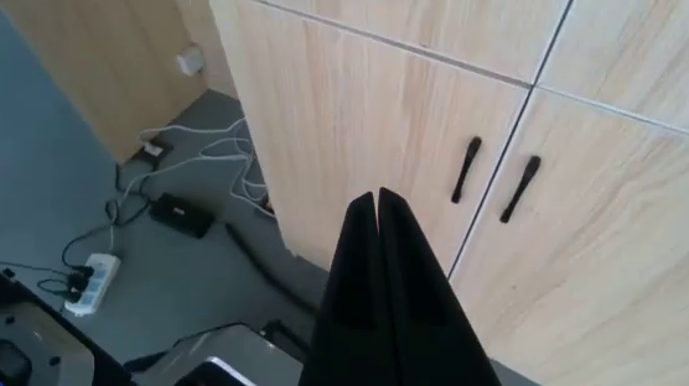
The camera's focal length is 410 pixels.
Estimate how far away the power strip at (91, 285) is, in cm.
117.0
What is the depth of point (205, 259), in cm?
126.8
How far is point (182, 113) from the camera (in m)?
1.539
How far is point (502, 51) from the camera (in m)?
0.413
